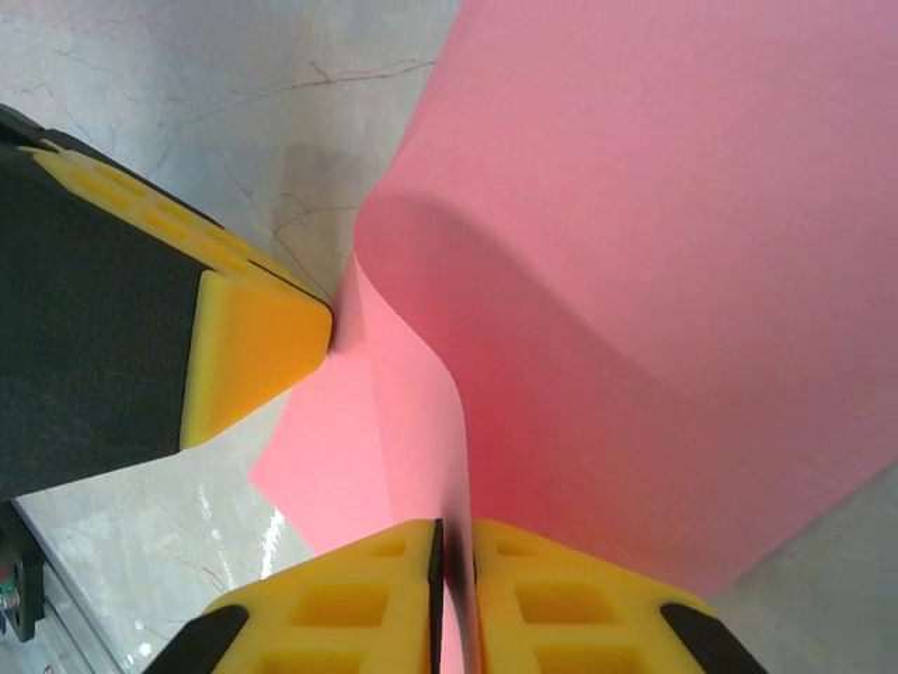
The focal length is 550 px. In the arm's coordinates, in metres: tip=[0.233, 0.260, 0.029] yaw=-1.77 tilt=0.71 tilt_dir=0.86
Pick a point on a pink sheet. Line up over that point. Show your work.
Pink sheet: pixel (625, 238)
Spot straight below the gripper: (457, 542)
Error right in the picture ~ 0.021 m
Error up in the picture ~ 0.051 m
Picture right, in the arm's axes = (cos(yaw), sin(yaw)) = (cos(-1.77), sin(-1.77)) = (-0.198, -0.980)
Picture up, in the arm's axes = (-sin(yaw), cos(yaw)) = (0.980, -0.198)
Move = error right * picture right + error up * picture up = 0.021 * (-0.198, -0.980) + 0.051 * (0.980, -0.198) = (0.046, -0.031) m
New position = tip + move = (0.233, 0.260) + (0.046, -0.031) = (0.279, 0.229) m
Distance to move = sqrt(0.046**2 + (-0.031)**2) = 0.055 m
Lined up to begin with (within 0.02 m)? 0.055 >= 0.02, so no
